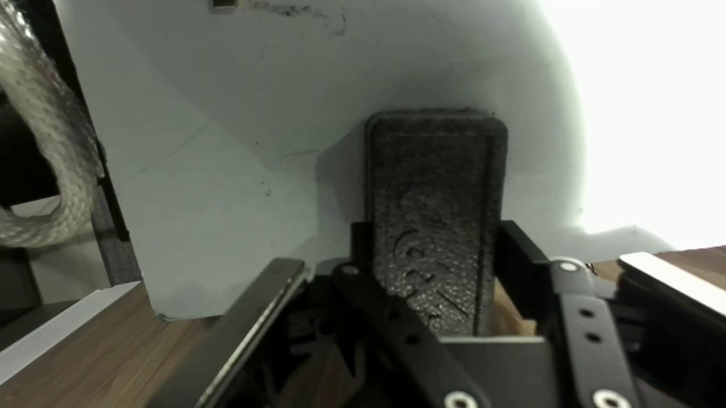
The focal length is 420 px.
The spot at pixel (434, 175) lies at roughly 0.157 m from the camera.
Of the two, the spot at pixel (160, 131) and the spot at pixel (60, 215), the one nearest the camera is the spot at pixel (160, 131).
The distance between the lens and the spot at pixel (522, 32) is 0.167 m.
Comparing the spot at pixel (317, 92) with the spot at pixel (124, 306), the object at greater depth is the spot at pixel (124, 306).
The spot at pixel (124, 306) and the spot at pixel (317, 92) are 1.119 m apart.
